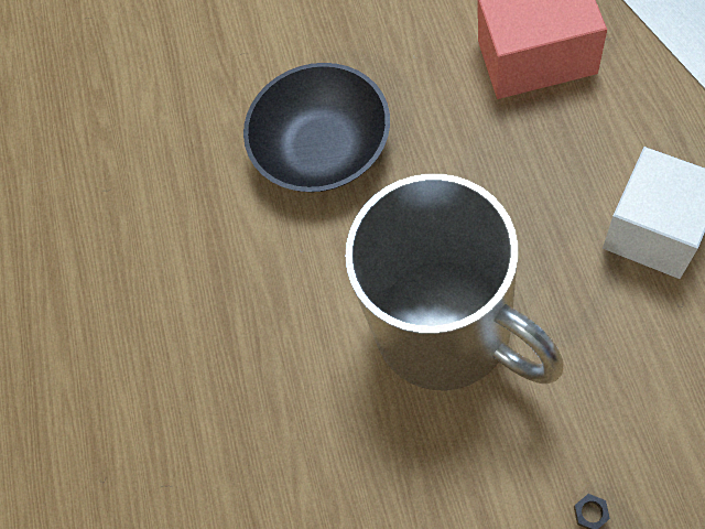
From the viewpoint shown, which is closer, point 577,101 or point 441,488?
point 441,488

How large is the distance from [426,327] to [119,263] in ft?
0.792

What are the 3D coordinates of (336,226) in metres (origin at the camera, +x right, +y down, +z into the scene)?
(-0.010, -0.024, 0.519)

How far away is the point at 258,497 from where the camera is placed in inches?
18.26

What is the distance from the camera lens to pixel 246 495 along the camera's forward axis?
0.465 meters

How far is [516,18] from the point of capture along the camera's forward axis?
50.2 cm

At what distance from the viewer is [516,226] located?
19.75 inches

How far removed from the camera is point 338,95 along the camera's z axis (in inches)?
21.38

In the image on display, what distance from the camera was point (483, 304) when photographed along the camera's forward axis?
482 mm

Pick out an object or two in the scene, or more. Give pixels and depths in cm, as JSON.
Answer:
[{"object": "mug", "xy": [442, 279], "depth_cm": 49.2}, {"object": "bowl", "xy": [316, 127], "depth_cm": 54.4}, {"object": "box", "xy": [539, 42], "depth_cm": 49.3}]

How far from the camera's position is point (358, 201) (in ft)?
1.718

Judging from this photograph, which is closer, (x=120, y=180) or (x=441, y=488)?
(x=441, y=488)

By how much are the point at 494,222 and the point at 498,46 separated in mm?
143

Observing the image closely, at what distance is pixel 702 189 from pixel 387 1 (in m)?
0.255

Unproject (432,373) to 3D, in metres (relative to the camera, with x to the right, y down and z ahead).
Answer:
(0.042, 0.057, 0.437)

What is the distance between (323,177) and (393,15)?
0.436 ft

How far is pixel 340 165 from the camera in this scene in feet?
1.740
